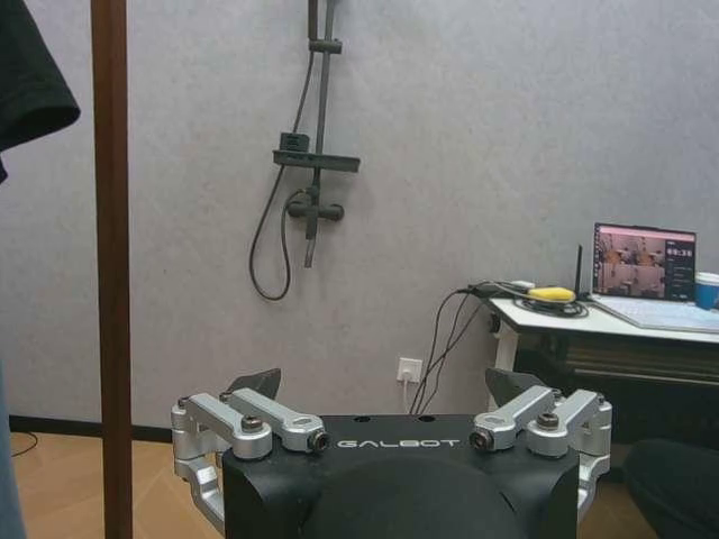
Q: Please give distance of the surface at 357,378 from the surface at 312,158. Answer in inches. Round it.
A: About 31 in
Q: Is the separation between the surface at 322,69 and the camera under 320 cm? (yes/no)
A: Yes
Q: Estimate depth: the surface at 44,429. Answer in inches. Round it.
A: About 65 in
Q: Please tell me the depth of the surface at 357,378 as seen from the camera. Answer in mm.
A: About 1605 mm
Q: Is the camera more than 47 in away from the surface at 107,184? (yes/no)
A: No
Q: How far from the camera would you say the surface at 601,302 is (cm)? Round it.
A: About 127 cm
